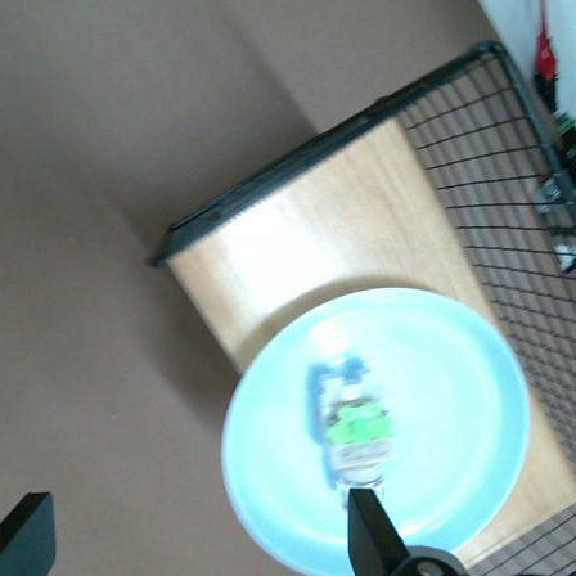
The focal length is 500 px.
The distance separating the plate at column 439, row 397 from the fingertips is 7.8 inches.
